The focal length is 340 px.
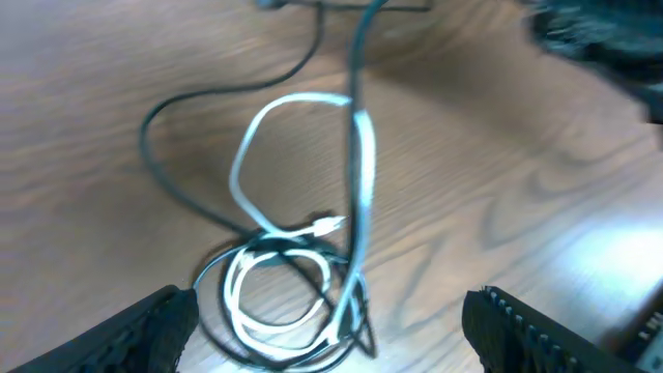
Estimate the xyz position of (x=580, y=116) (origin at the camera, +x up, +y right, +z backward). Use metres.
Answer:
(0.095, 0.334, -0.451)

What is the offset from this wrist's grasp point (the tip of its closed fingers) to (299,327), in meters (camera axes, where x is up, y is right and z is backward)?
(-0.083, -0.027, -0.183)

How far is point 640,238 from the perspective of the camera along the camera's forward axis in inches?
16.49

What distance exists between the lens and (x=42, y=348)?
0.229 m

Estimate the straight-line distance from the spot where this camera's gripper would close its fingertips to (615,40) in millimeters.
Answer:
152

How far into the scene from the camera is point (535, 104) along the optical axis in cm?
43.3

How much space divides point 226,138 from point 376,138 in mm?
149

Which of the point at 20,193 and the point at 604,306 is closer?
the point at 20,193

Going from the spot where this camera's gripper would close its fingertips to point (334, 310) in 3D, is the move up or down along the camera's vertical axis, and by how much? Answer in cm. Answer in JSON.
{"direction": "down", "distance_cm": 7.3}

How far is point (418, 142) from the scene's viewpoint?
1.194 ft

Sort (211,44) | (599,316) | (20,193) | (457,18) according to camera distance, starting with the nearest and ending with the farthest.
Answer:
1. (20,193)
2. (211,44)
3. (599,316)
4. (457,18)

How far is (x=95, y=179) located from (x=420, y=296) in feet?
0.973

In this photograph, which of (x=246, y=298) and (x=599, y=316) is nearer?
(x=246, y=298)

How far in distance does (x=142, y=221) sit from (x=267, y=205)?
0.329 ft

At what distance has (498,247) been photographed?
1.167ft

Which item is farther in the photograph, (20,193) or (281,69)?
(281,69)

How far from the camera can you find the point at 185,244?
10.72 inches

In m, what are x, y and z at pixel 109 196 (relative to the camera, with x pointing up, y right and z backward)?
(-0.007, -0.179, -0.266)

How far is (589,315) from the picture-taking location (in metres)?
0.364

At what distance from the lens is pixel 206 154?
29.7 cm

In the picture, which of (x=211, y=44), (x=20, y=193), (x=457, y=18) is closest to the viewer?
(x=20, y=193)

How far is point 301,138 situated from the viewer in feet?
1.073

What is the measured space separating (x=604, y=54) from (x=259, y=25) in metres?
0.304

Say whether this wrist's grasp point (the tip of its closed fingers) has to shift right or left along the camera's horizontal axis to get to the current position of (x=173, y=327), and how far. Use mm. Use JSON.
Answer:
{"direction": "left", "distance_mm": 42}

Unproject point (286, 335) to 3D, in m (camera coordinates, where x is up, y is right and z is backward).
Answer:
(-0.121, -0.039, -0.274)

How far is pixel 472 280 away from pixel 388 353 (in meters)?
0.114

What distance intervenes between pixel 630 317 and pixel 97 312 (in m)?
0.531
